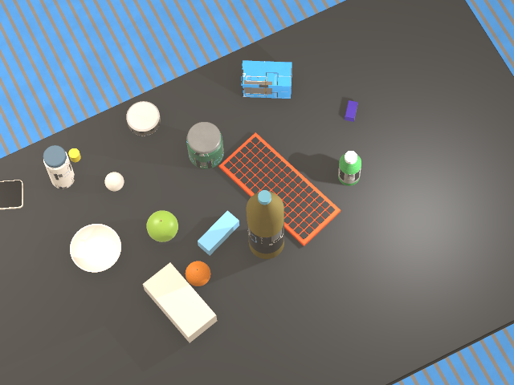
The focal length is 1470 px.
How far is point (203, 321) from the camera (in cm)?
351.9
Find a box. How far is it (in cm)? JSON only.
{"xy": [266, 79], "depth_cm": 372.4}
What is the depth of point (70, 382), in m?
3.52
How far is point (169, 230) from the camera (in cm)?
359.4
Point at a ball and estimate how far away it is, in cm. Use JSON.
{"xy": [114, 181], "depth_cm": 366.1}
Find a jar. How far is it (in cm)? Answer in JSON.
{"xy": [205, 145], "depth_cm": 362.5}
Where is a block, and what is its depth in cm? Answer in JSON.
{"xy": [351, 111], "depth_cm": 374.2}
